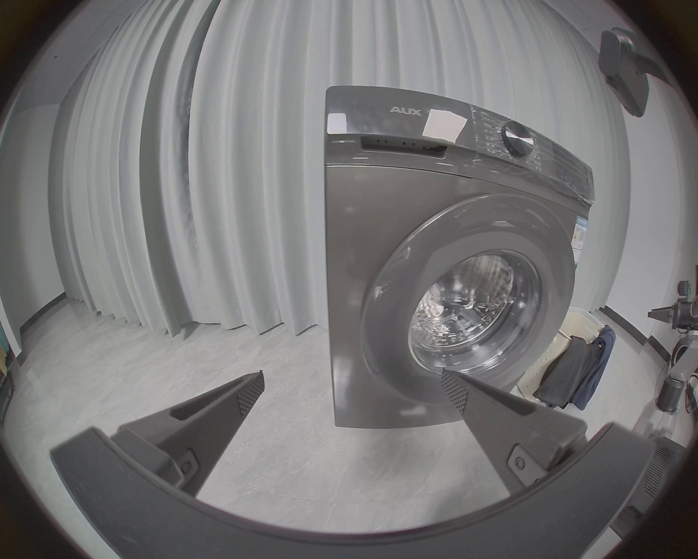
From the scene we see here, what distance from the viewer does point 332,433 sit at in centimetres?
50.3

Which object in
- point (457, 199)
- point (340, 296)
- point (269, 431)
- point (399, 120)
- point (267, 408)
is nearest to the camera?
point (399, 120)

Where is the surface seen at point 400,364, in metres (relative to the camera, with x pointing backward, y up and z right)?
(-0.341, -0.165, 0.100)

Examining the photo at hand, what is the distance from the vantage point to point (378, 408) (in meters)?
0.447

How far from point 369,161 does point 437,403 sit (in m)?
0.518

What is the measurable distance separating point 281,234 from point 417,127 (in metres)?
0.670

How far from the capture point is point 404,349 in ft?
1.083

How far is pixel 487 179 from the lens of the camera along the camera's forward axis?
0.221 metres

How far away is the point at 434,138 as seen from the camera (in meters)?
0.202

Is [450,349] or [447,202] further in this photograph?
[450,349]

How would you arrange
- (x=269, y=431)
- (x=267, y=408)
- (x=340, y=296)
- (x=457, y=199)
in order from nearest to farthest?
1. (x=457, y=199)
2. (x=340, y=296)
3. (x=269, y=431)
4. (x=267, y=408)

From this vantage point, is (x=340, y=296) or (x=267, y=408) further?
(x=267, y=408)

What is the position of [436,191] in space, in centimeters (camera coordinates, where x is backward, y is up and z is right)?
(-23.8, 12.3, 12.4)

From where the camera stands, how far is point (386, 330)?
308 mm

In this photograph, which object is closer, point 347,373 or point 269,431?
point 347,373

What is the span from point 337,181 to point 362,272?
0.139m

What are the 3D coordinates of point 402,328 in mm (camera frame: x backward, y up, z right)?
(-311, -85, 93)

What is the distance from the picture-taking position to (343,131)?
20.6 cm

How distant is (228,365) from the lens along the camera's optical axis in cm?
72.4

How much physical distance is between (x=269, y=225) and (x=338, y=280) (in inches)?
25.10

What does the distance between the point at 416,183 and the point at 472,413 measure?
26.1 cm

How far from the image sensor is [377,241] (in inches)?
10.80

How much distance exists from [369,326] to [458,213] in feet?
0.699
